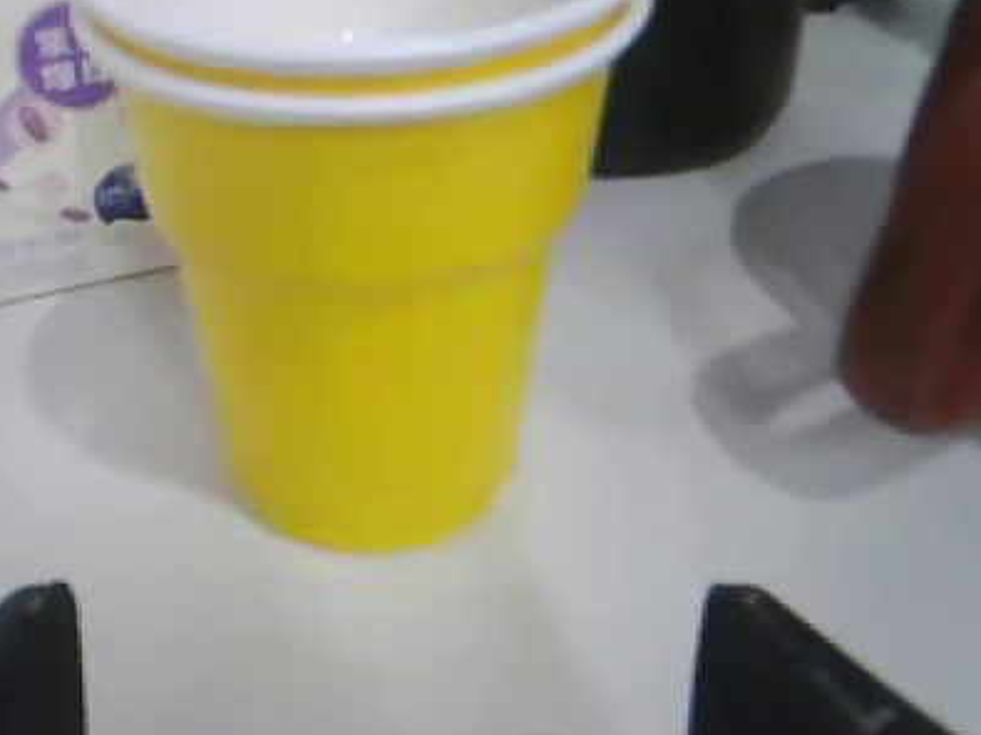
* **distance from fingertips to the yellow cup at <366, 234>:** 5 cm
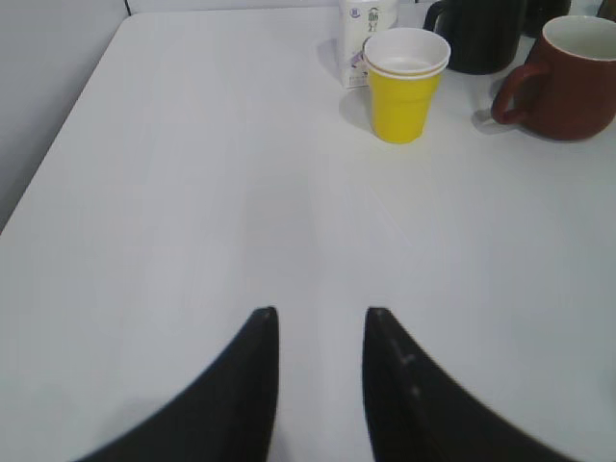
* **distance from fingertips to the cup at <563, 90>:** 38 cm
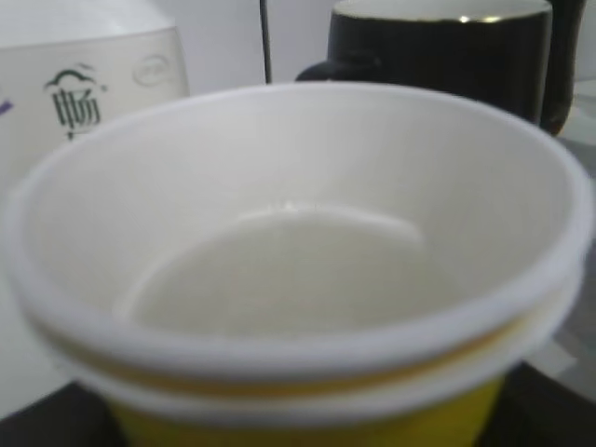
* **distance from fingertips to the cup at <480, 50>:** 11 cm
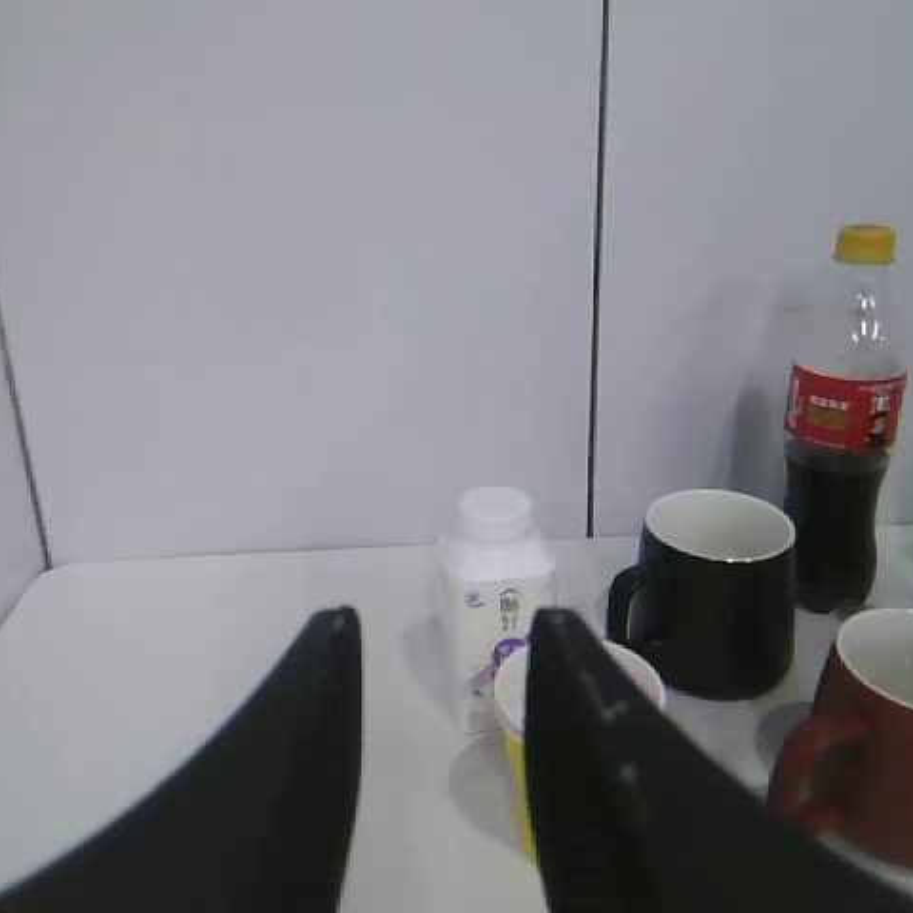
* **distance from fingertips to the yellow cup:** 32 cm
